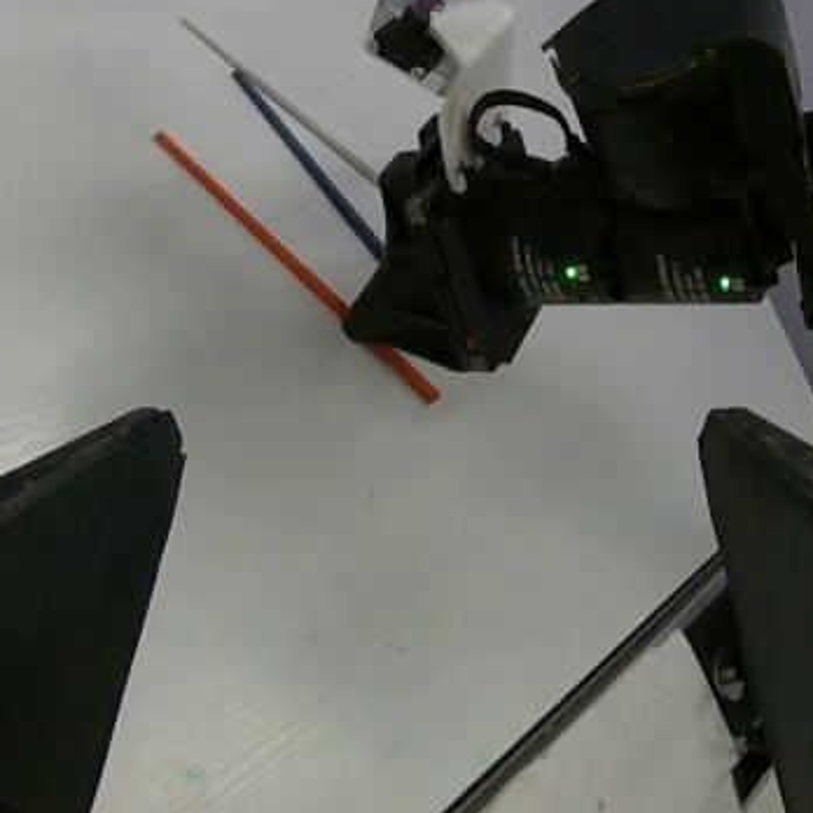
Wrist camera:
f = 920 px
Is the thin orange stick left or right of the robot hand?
left
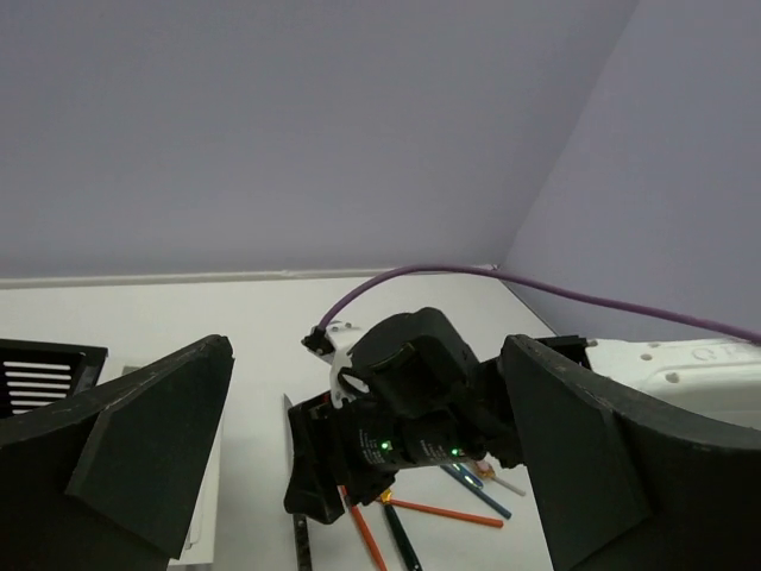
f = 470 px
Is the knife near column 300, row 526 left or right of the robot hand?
left
